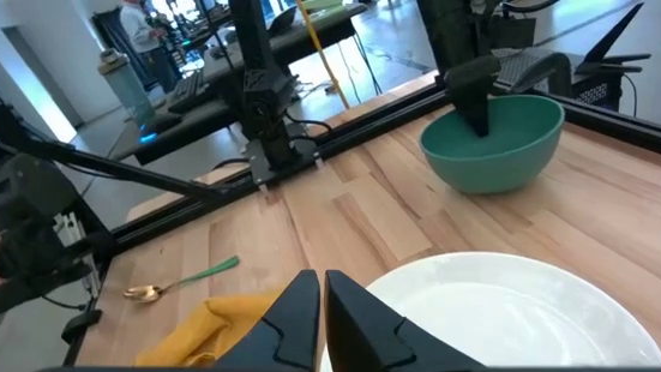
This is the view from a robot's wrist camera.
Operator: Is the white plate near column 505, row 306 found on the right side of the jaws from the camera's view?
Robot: Yep.
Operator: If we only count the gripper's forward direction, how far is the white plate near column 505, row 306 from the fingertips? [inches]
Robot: 7 inches ahead.
